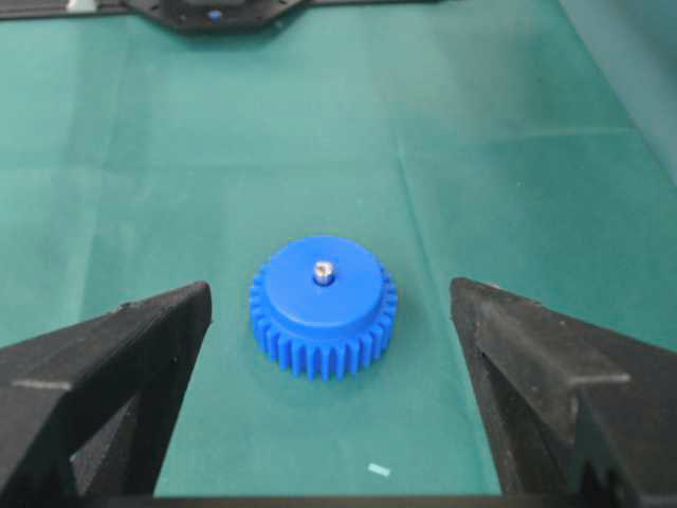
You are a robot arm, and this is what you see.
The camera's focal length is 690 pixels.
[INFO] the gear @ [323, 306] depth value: 0.393 meters.
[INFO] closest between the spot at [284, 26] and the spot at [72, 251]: The spot at [72, 251].
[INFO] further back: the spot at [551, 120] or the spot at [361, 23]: The spot at [361, 23].
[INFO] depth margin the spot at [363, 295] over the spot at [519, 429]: 0.274 meters.
